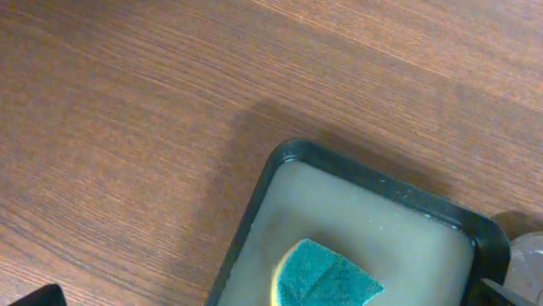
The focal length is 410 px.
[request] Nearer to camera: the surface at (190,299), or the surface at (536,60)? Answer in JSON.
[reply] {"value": "surface at (190,299)"}
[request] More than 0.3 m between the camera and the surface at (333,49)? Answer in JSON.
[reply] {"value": true}
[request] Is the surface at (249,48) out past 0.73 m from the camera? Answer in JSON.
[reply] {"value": false}
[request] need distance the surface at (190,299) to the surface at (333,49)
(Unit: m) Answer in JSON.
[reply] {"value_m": 0.247}
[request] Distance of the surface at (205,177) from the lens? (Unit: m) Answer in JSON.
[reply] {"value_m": 0.332}
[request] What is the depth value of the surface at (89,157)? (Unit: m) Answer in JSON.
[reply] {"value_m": 0.330}
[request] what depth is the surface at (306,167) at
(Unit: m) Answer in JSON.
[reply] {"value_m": 0.333}
